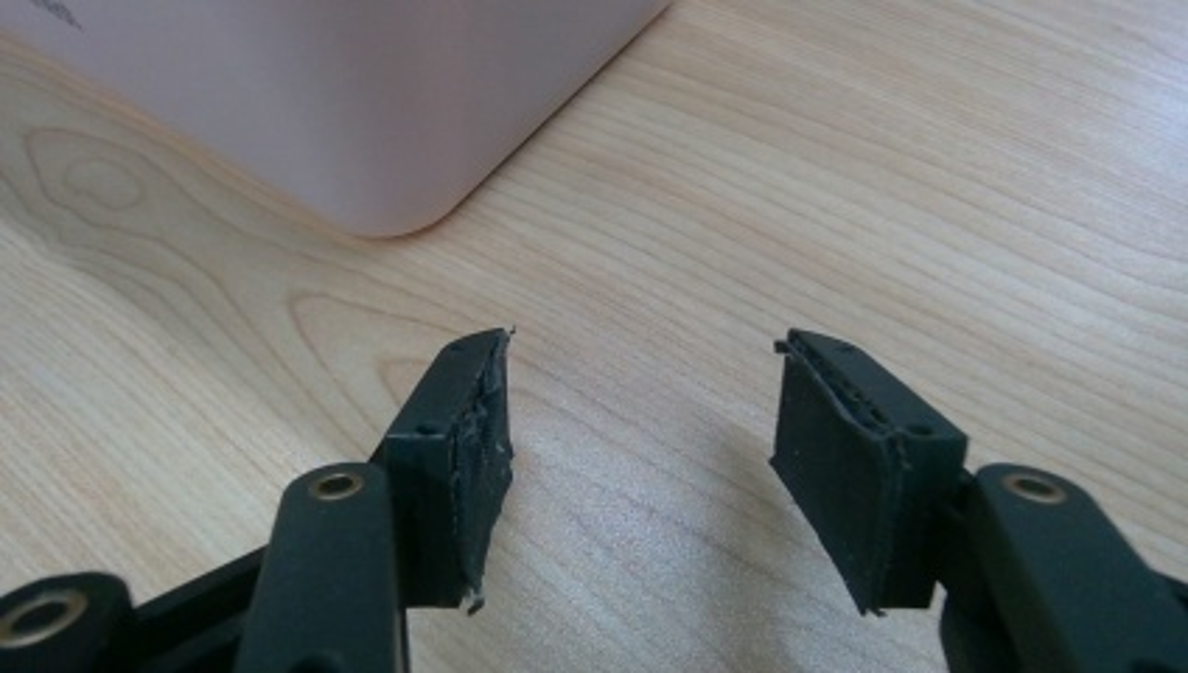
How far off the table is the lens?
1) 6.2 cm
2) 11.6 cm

2) 11.6 cm

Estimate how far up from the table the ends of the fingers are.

1.6 cm

